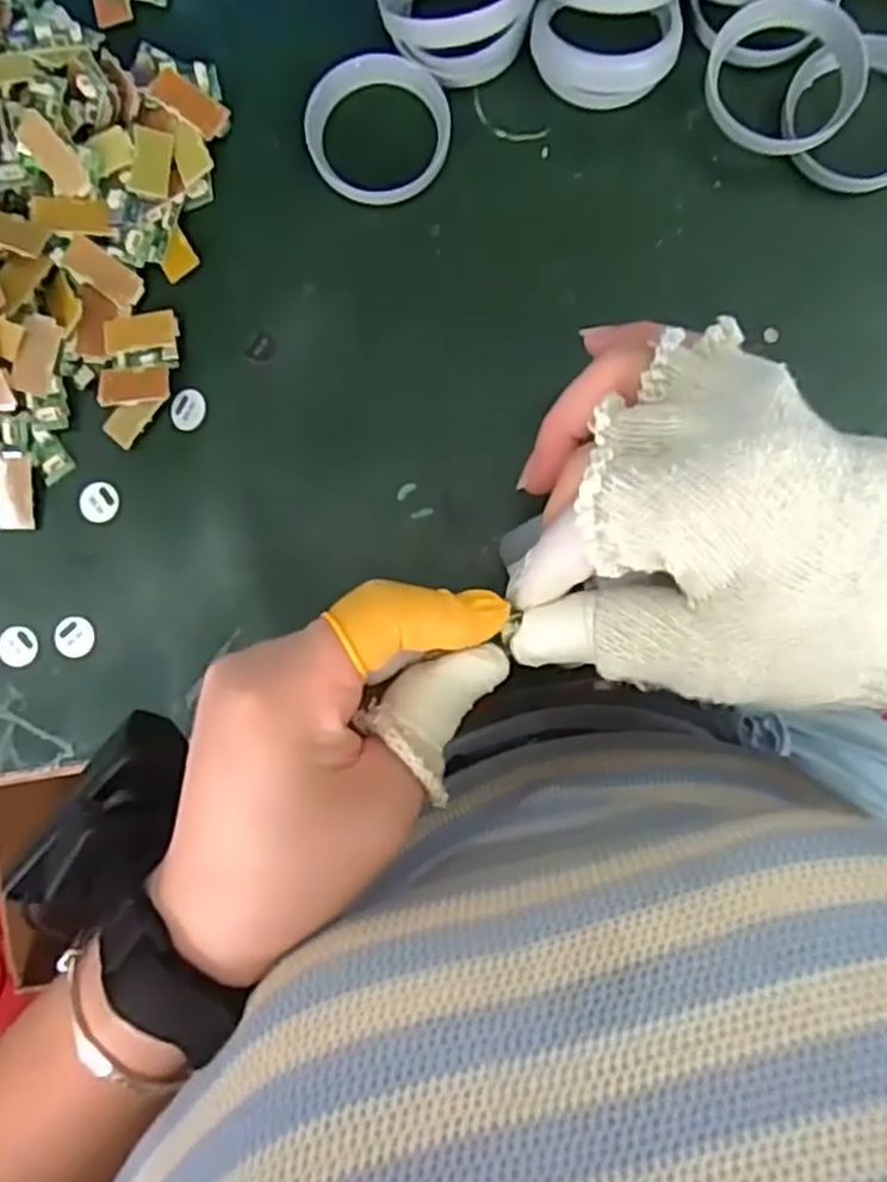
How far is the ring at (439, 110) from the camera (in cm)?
34.1
